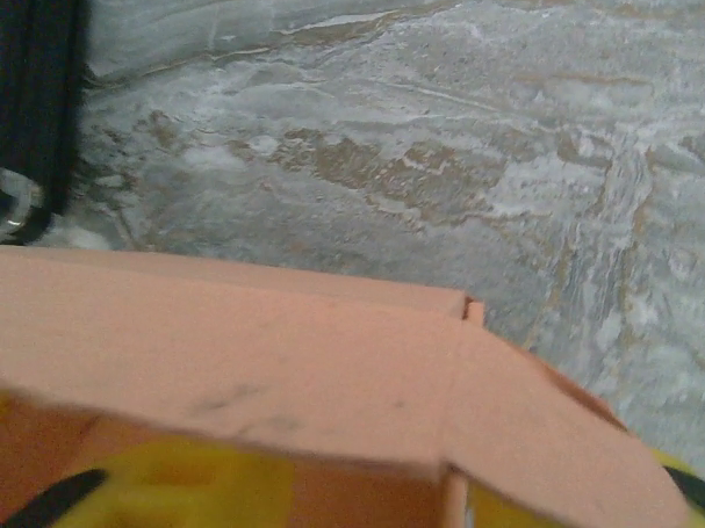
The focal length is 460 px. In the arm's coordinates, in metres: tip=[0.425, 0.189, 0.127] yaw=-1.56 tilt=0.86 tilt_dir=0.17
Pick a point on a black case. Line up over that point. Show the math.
Black case: at (44, 5)
Spot straight below the gripper: (423, 432)
Gap right in the picture: about -0.201 m
Gap up in the picture: about 0.233 m
Picture right, in the arm's axes = (cos(yaw), sin(yaw)) = (cos(-1.56), sin(-1.56)) = (0.011, -1.000)
Picture up, in the arm's axes = (-sin(yaw), cos(yaw)) = (1.000, 0.011)
Move = gap right * picture right + gap up * picture up = -0.201 * (0.011, -1.000) + 0.233 * (1.000, 0.011) = (0.231, 0.204) m
Goal = tip + move = (0.425, 0.189) + (0.231, 0.204) = (0.656, 0.393) m
Length of the move = sqrt(0.231^2 + 0.204^2) = 0.308 m
Lined up before the move (within 0.02 m)? 0.308 >= 0.02, so no
